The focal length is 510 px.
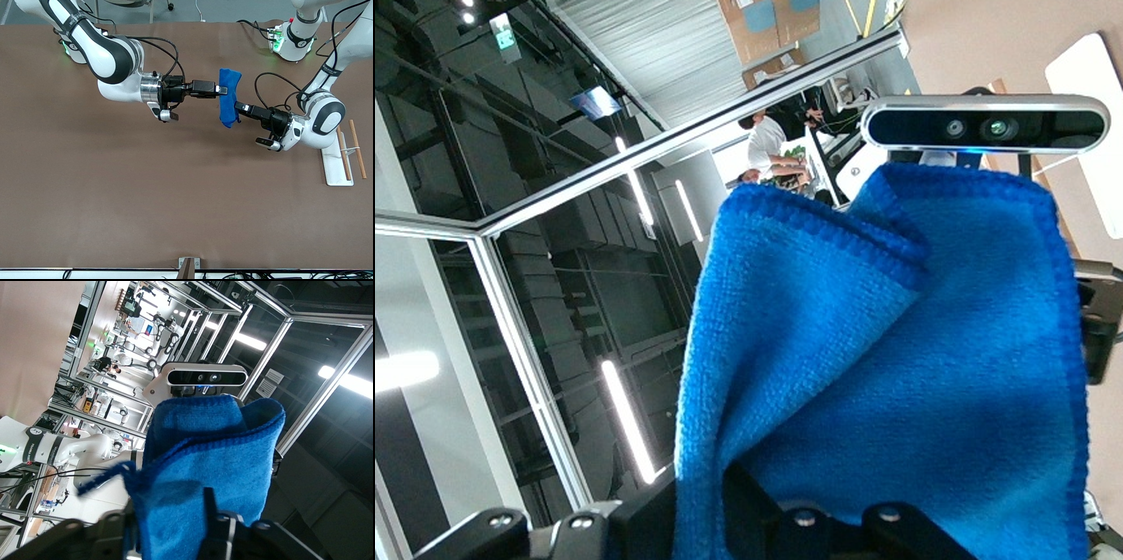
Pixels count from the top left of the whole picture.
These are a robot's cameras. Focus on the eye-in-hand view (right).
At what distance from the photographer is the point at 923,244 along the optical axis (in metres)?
0.14

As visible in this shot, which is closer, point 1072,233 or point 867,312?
point 867,312

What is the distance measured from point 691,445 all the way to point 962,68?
100.0 cm

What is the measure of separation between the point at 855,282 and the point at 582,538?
3.64 inches

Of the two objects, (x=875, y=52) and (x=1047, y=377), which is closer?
(x=1047, y=377)

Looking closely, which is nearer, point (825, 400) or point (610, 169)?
point (825, 400)

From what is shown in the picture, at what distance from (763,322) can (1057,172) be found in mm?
763

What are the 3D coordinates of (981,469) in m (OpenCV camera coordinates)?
(0.070, 0.057, 0.149)

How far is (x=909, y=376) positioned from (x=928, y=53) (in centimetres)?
109.9

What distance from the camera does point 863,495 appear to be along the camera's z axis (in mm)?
149

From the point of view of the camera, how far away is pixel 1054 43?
2.151 ft

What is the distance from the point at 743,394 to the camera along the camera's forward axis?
14.6 centimetres

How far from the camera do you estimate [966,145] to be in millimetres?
256

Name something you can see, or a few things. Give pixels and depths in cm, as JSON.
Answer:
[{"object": "cloth", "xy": [932, 369], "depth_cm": 15.0}]

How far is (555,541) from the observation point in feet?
0.33

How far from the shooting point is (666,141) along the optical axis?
48.35 inches

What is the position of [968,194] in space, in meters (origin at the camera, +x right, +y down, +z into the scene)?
(0.066, -0.026, 0.153)

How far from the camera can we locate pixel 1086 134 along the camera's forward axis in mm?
246
